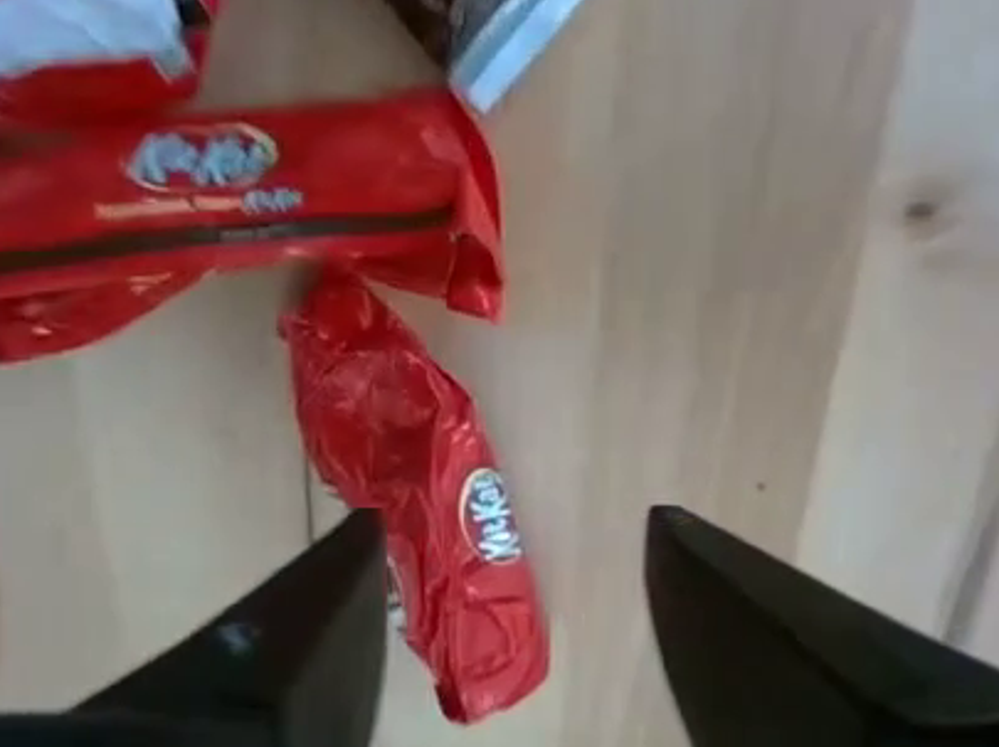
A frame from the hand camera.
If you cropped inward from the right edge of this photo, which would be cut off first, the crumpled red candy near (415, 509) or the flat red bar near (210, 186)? the crumpled red candy
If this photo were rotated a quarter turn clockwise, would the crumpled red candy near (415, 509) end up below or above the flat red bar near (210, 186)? below
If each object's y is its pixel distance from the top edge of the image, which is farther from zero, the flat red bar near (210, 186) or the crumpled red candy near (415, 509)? the crumpled red candy
